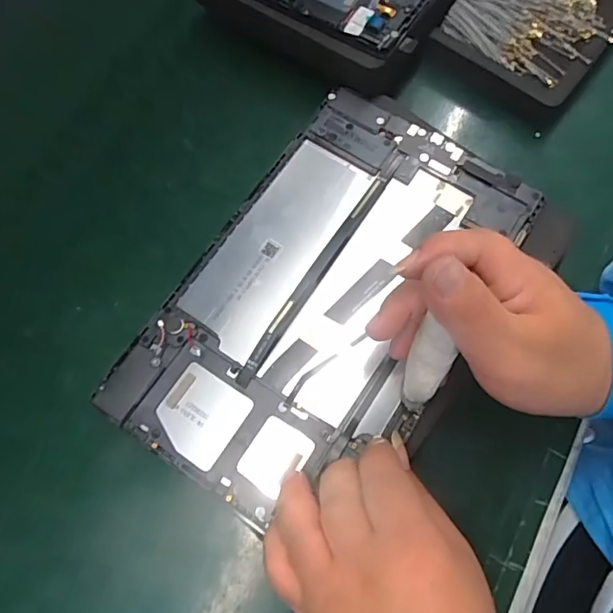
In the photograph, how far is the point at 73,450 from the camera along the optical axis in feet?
0.945

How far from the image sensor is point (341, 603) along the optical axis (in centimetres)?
19.3

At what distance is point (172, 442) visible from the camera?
0.259m

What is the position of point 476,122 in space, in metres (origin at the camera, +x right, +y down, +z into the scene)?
(0.118, -0.127, 0.339)

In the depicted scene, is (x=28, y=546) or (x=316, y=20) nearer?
(x=28, y=546)

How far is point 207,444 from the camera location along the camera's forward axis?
0.849 feet

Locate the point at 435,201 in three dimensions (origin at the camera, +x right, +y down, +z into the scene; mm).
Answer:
(77, -62, 295)

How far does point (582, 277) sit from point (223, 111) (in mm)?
264

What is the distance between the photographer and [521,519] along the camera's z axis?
0.861 ft

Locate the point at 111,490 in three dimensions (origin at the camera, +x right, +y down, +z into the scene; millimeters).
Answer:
(-107, 101, 281)

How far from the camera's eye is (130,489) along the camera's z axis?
11.01 inches

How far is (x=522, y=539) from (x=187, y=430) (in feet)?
0.606

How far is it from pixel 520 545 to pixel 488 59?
300 mm

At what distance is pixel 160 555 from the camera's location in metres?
0.270

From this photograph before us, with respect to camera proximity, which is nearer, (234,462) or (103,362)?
(234,462)

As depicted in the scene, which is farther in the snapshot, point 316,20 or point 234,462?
point 316,20

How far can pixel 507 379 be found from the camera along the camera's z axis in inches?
7.85

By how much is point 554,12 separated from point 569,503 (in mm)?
316

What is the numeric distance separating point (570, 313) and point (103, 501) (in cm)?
25.6

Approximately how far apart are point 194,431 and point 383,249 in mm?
143

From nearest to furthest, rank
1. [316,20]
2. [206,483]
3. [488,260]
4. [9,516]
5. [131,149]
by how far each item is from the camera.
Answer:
[488,260] < [206,483] < [9,516] < [316,20] < [131,149]

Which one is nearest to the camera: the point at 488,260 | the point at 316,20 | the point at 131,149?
the point at 488,260

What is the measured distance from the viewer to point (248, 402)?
26.4 cm
